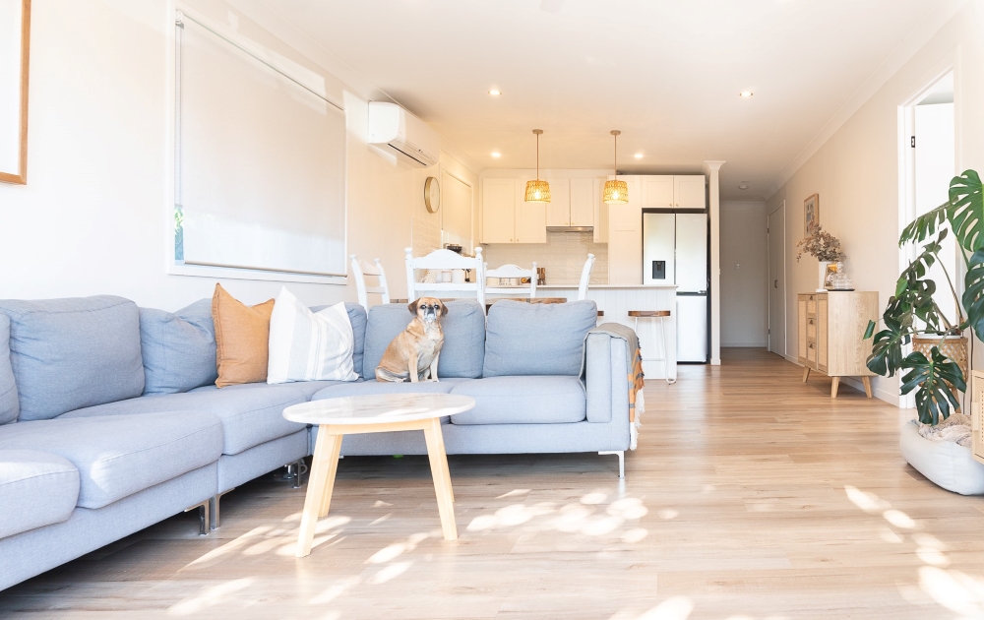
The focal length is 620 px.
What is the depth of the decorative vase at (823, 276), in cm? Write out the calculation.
Opposite edges: (825, 261), (822, 291)
Physical size ~ 28.6 cm
Size in pixels = sqrt((825 - 822)**2 + (291 - 261)**2) = 30 px
Depth = focal length * physical size / size in pixels = 620 * 28.6 / 30 = 591.1 cm
